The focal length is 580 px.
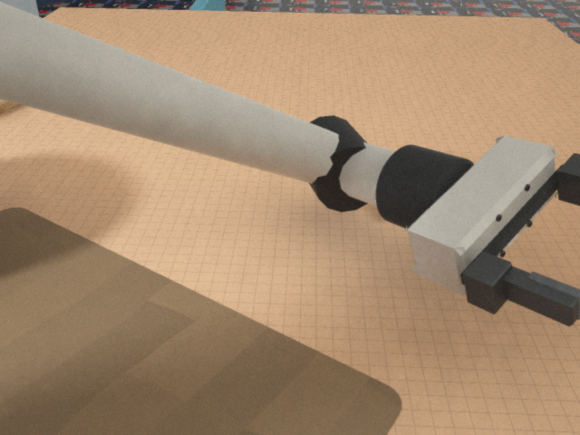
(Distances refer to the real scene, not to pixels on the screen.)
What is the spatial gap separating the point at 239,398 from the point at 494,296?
16.6cm

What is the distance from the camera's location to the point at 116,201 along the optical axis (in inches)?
21.80

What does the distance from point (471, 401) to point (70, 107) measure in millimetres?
292

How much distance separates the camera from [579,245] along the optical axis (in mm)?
502

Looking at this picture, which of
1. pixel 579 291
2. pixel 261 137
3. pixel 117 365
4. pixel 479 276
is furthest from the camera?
pixel 261 137

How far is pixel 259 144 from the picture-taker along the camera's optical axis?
41.0 centimetres

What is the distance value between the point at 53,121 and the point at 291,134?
1.333 feet

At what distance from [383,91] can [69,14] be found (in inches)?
27.43

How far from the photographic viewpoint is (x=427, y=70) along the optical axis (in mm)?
891

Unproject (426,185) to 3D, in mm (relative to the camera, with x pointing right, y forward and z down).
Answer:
(95, 407, -22)

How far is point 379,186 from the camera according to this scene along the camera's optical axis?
436 mm

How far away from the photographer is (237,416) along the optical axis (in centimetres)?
34.7

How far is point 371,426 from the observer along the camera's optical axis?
342 millimetres

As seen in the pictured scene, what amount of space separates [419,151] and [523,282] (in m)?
0.132

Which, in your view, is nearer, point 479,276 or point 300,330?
point 479,276

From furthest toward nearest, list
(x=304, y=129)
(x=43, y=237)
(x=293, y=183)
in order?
(x=293, y=183), (x=43, y=237), (x=304, y=129)

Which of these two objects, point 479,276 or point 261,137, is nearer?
point 479,276

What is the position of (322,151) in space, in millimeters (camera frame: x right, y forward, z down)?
(25, 457, -52)

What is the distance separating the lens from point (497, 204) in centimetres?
37.8

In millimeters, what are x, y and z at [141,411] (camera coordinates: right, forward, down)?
(-89, 349, 116)

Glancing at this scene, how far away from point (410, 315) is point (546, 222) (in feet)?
0.637

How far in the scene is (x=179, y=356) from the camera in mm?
387

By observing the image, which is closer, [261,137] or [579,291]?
[579,291]
